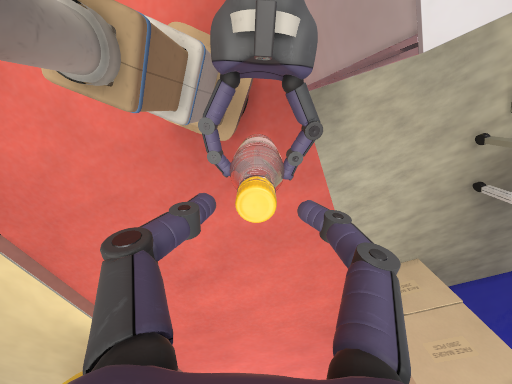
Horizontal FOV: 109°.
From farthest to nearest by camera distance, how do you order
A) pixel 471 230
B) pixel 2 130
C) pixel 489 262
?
pixel 489 262 > pixel 471 230 > pixel 2 130

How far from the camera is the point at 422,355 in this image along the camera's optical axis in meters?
1.268

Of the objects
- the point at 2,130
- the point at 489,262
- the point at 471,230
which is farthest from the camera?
the point at 489,262

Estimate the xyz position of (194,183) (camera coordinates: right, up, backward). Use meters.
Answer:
(-0.510, 0.070, -1.524)

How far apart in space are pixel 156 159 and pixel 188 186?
0.316 m

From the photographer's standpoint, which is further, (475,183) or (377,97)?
(475,183)

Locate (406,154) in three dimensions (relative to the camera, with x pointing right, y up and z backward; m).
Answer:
(1.146, 0.285, -1.399)

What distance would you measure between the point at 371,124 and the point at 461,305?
1543mm

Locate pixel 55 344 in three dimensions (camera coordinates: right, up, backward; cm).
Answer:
(-259.6, -197.5, -238.0)

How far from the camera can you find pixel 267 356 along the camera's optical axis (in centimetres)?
261.3

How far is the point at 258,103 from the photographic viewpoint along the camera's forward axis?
4.163 feet

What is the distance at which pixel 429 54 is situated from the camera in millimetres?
1141

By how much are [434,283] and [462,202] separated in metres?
0.733

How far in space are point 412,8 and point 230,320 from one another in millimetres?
2799

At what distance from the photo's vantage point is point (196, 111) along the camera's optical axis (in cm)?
69.6

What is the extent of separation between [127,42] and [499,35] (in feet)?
6.455

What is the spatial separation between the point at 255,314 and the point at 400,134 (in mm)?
2350

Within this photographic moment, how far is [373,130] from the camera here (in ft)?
4.366

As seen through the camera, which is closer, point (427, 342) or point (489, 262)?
point (427, 342)

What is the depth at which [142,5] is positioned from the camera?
3.494 ft

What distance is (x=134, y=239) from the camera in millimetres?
80

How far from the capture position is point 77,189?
1.562 m

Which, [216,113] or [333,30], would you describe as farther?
[333,30]
